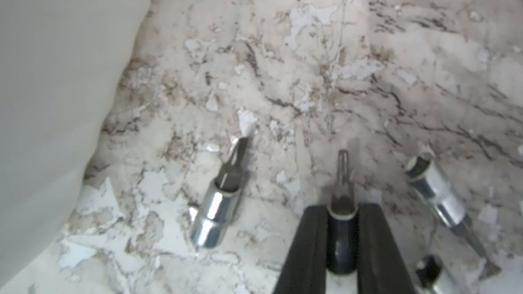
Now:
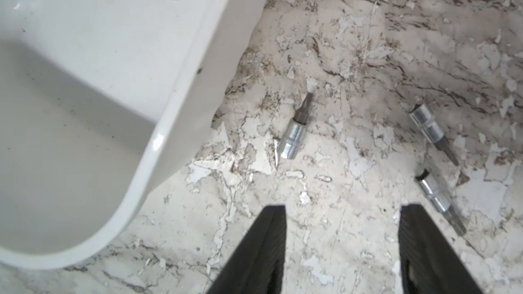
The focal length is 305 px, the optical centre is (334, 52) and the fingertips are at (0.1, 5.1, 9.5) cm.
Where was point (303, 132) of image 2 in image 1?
[234, 200]
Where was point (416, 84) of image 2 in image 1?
[421, 123]
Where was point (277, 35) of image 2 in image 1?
[186, 38]
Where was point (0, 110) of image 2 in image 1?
out of view
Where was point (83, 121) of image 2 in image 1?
out of view
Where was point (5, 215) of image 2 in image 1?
out of view
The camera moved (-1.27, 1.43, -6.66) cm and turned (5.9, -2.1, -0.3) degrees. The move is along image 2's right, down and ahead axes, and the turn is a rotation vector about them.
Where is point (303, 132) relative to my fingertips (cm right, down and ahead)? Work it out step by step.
In image 1: (234, 200)
Lens distortion: small
With the camera's turn undone = (234, 200) rotated by (-5.9, 2.1, 0.3) degrees = (240, 238)
Parallax in y = 238 - 132 = 106 px
Pixels from centre = 238 - 52 = 186 px
Depth = (focal length * move down - pixels from centre * move ahead) / parallax = (305 * 1.43 - 186 * (-6.66)) / 106 = (436.15 - (-1238.76)) / 106 = 1674.91 / 106 = 15.8 cm
Right of the camera: about -1.6 cm
Down from the camera: about 3.9 cm
From the fingertips = (right, down, depth) - fingertips = (-1.6, 3.9, 15.8) - (0.1, 5.1, 9.5) = (-1.7, -1.2, 6.3) cm
Would the fingertips close on that exact spot? no
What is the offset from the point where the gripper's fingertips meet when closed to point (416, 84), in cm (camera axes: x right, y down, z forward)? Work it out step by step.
In image 1: (421, 123)
Lens distortion: small
With the camera's turn undone = (421, 123) rotated by (-5.9, 2.1, 0.3) degrees = (436, 159)
Parallax in y = 159 - 84 = 75 px
Pixels from centre = 159 - 52 = 107 px
Depth = (focal length * move down - pixels from centre * move ahead) / parallax = (305 * 1.43 - 107 * (-6.66)) / 75 = (436.15 - (-712.62)) / 75 = 1148.77 / 75 = 15.3 cm
Right of the camera = (x - centre x) * depth / focal length = (416 - 334) * 15.3 / 305 = 4.1 cm
Down from the camera = (y - centre y) * depth / focal length = (84 - 52) * 15.3 / 305 = 1.6 cm
From the fingertips = (right, down, depth) - fingertips = (4.1, 1.6, 15.3) - (0.1, 5.1, 9.5) = (4.0, -3.5, 5.8) cm
Would the fingertips close on that exact spot? no
